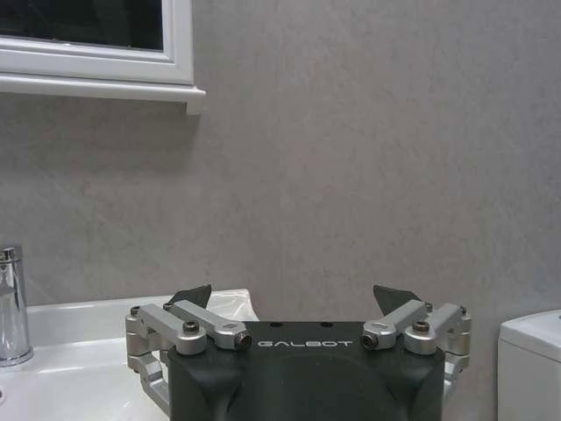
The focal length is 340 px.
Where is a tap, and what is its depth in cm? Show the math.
Location: (16, 351)
Opposite edges: (16, 246), (16, 364)
Apparent size = 364 - 246 = 118 px
Physical size ≈ 18.8 cm
Depth = focal length · physical size / apparent size = 340 · 18.8 / 118 = 54.2 cm
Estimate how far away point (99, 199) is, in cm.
63.9
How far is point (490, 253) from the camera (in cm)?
89.6
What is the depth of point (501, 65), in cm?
89.5
